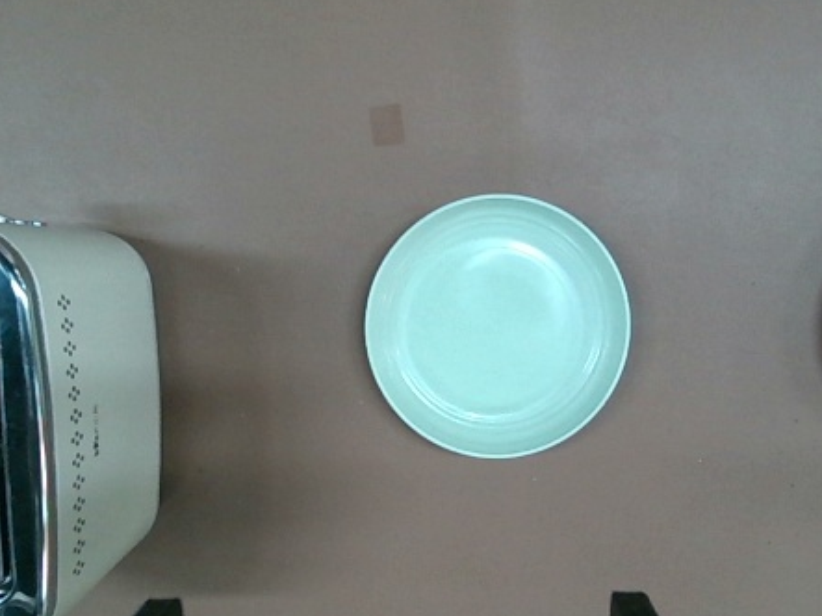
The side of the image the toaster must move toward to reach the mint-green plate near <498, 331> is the right.
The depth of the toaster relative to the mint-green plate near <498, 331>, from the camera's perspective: closer.
